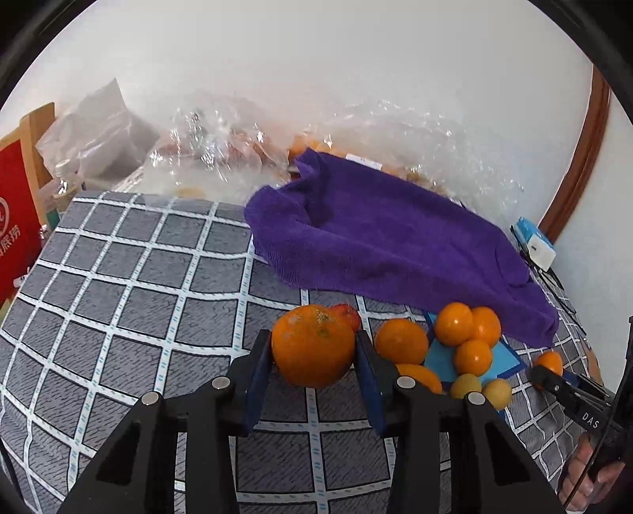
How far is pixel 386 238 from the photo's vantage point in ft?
0.804

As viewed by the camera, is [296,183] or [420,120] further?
[420,120]

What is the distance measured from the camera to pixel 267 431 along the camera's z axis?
101 millimetres

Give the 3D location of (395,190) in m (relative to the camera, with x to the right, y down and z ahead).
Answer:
(0.118, -0.119, 0.318)

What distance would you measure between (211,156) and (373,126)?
0.265m

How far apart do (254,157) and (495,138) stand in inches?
20.20

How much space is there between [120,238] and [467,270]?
359mm

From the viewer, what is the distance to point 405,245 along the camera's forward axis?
0.246 metres

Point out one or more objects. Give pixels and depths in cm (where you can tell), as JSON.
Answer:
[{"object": "grey checked cloth", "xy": [139, 316], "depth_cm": 12.3}, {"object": "red box", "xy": [16, 233]}, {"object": "large orange", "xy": [313, 346], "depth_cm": 9.8}]

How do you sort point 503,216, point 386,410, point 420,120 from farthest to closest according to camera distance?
point 503,216 > point 420,120 > point 386,410

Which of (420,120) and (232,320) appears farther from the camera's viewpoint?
(420,120)

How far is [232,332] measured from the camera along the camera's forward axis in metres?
0.135

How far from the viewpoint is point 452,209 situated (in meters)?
0.323

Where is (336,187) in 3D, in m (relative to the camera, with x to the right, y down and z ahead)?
(0.030, -0.110, 0.297)

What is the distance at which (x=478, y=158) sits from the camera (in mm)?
355

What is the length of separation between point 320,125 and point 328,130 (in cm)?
1.6

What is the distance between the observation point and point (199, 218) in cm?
19.2

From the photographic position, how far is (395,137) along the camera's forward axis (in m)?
0.359
